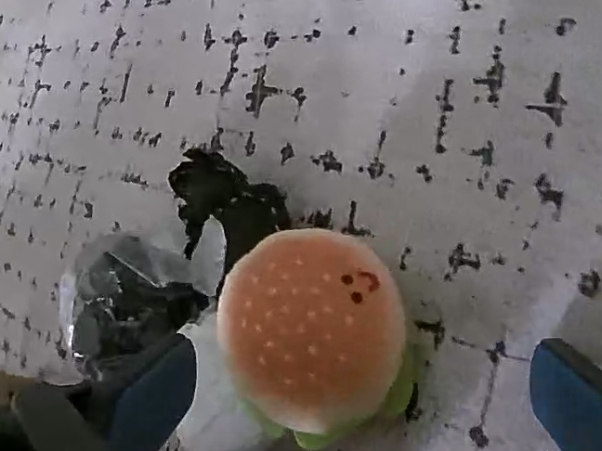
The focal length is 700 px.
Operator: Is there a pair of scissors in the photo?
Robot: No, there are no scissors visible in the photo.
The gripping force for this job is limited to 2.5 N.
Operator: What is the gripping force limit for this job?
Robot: 2.5 N
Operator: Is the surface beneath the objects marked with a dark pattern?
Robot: Yes, the pale surface is covered with dark marks and lines.
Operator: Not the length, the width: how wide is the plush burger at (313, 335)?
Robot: 4.7 centimeters
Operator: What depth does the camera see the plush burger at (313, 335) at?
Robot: 16.3 centimeters
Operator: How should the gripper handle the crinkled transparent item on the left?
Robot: It should close gently and slowly, as the thin, crinkled material may shift or slip.
